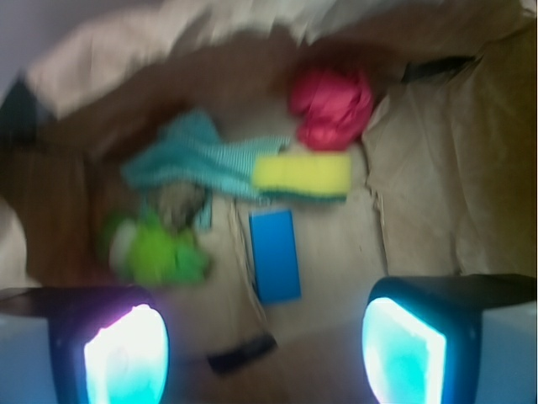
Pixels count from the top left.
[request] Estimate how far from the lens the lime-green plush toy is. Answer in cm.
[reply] Roughly 17.6cm.
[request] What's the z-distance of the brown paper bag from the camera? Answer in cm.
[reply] Roughly 20.2cm.
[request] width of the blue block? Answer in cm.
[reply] Roughly 2.9cm.
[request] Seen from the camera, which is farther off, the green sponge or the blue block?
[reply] The blue block.
